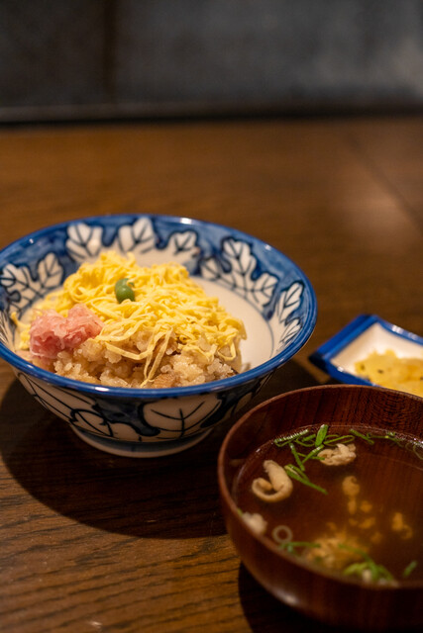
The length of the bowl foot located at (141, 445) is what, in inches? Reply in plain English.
The real-world length of the bowl foot located at (141, 445) comes to approximately 2.4 in.
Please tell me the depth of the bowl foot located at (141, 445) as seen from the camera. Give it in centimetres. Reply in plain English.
The bowl foot located at (141, 445) appears at a camera distance of 42.8 cm.
